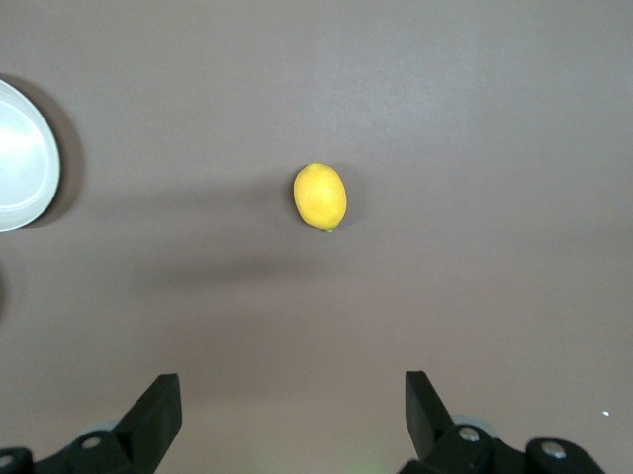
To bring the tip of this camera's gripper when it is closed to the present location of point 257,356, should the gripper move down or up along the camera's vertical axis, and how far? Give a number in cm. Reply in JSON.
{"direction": "down", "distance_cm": 11.6}

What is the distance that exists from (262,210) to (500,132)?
1.063 feet

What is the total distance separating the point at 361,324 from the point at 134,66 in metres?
0.452

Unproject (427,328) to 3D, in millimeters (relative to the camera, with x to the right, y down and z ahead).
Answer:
(158, 131, 554)

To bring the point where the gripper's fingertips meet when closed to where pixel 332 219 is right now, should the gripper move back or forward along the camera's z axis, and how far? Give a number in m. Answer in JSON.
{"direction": "forward", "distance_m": 0.293}

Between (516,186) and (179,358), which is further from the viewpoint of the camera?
(179,358)

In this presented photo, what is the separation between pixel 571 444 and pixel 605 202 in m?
0.531

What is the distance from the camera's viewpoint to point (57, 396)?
58.6cm

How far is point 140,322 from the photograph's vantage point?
0.554 meters

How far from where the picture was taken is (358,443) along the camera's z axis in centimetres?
60.5

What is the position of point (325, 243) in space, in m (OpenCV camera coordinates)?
(0.009, 0.007, 0.524)

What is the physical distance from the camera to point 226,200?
20.06 inches

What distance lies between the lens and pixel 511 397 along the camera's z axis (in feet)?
1.913

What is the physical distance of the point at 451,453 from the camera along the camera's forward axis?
96 mm

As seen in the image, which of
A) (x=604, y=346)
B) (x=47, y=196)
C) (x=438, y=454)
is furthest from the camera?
(x=604, y=346)

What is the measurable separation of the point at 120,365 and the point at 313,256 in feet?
1.113

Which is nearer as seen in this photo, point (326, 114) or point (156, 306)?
point (326, 114)

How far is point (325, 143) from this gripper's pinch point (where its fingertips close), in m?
0.374

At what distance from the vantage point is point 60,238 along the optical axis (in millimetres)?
523

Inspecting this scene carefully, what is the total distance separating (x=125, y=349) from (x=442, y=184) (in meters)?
0.513

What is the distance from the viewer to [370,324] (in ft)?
1.814

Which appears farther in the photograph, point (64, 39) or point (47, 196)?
point (47, 196)

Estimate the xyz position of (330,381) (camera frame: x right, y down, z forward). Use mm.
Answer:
(18, 217, 577)

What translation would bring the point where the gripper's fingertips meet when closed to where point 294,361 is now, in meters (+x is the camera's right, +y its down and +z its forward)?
(-0.026, 0.124, 0.405)

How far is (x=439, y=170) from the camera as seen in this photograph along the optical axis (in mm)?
498

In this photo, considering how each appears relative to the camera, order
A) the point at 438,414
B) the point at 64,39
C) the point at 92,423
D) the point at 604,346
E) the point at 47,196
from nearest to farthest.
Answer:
the point at 438,414 < the point at 64,39 < the point at 47,196 < the point at 604,346 < the point at 92,423

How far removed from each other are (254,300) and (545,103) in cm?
46.1
